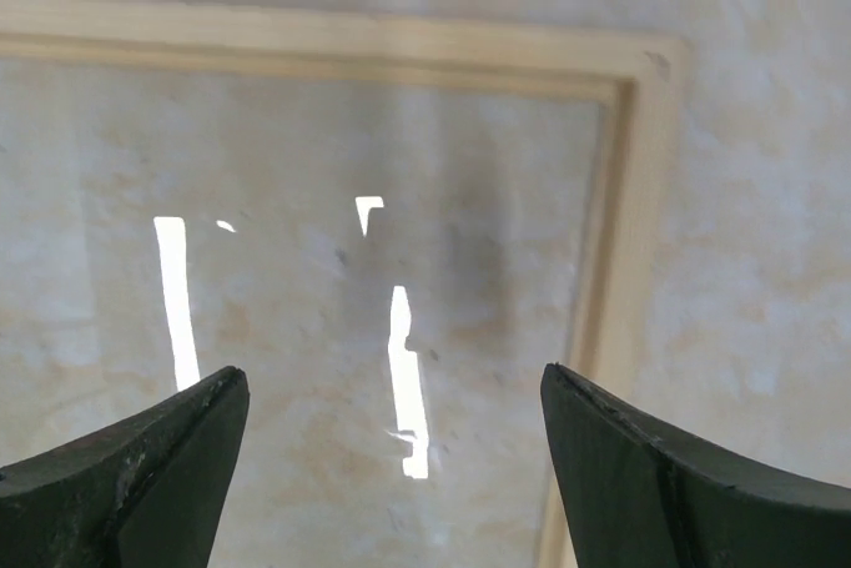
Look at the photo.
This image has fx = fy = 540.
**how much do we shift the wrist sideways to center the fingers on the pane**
153 mm to the left to line up with the pane.

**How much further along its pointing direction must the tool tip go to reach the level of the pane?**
Estimated 116 mm.

